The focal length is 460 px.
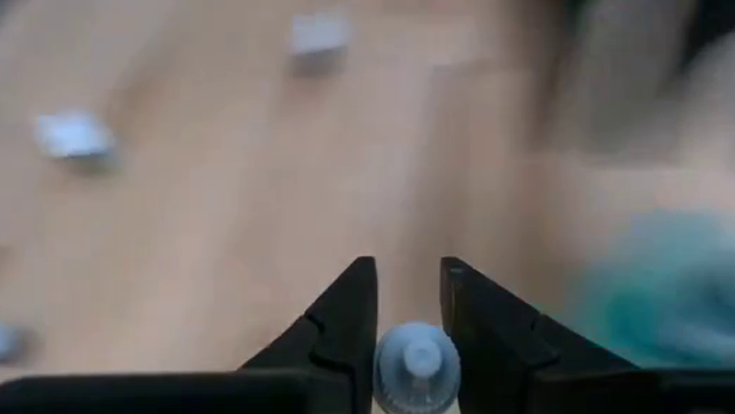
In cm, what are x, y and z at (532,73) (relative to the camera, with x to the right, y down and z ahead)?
(11.3, -9.1, 31.0)

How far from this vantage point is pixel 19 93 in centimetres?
28.2

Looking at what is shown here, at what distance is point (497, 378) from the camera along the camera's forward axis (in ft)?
0.225

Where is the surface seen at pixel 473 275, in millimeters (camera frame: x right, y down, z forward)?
(22, 14, 94)

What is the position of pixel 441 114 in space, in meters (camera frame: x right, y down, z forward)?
(0.047, -0.059, 0.291)

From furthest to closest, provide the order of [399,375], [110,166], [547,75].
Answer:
[547,75]
[110,166]
[399,375]

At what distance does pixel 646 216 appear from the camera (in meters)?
0.268

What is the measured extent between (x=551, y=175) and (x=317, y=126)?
145 mm

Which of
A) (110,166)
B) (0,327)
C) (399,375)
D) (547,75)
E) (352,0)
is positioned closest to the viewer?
(399,375)

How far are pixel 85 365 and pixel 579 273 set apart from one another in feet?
0.839

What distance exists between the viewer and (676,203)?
27.2 cm

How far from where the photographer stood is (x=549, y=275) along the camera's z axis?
0.249m

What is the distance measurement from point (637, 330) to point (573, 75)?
0.171 meters

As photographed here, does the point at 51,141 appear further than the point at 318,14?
No

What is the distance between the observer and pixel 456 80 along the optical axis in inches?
11.96

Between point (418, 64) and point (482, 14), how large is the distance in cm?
7.0

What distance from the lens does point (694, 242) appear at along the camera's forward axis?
262mm

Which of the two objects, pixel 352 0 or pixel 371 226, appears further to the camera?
pixel 352 0

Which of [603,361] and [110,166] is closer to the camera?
[603,361]

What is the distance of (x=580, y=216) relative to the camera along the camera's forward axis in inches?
10.45

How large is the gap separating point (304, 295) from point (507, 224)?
12.0 centimetres

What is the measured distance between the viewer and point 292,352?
6.3 cm

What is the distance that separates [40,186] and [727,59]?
1.071ft
